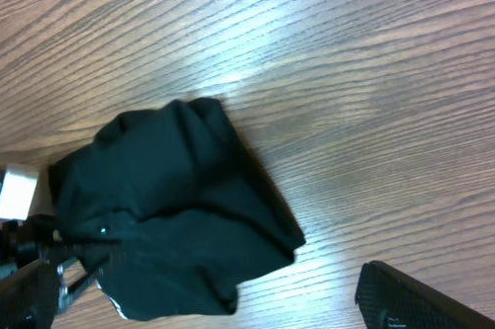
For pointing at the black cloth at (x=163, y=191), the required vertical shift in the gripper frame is down.
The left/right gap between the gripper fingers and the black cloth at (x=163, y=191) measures 4.3 centimeters to the left.
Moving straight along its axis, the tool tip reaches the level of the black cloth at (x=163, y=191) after 19.3 centimeters.
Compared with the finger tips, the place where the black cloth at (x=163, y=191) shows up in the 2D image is higher.
